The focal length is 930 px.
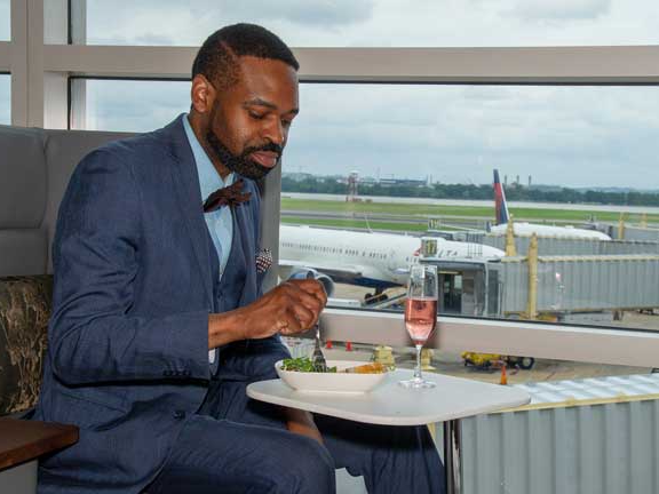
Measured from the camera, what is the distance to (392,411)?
1.64 meters

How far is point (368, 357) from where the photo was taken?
322cm

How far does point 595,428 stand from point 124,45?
2.17m

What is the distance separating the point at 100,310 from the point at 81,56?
5.86ft

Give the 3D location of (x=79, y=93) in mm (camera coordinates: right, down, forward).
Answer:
(-932, -574, 3453)

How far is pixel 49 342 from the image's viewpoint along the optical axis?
5.73 ft

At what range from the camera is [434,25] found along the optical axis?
3.11 m

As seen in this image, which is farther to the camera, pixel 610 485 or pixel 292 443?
pixel 610 485

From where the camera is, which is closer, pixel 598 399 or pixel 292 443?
pixel 292 443

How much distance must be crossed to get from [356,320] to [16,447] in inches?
67.7

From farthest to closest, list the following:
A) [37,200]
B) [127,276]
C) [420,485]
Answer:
[37,200], [420,485], [127,276]

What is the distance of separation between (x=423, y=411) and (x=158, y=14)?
2.20m

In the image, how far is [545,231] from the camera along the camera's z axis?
315 centimetres

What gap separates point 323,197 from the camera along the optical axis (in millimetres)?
3273

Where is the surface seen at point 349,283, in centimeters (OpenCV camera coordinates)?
(7, 13, 331)

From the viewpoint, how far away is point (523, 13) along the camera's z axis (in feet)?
9.92

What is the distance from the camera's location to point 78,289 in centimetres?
170

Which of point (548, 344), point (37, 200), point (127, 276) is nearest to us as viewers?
point (127, 276)

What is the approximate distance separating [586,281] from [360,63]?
41.6 inches

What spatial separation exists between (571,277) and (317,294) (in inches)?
65.9

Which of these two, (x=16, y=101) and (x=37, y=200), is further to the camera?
(x=16, y=101)

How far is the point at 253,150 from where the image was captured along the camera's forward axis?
1.95 metres

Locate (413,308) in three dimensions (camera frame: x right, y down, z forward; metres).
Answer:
(0.17, 0.13, 1.93)
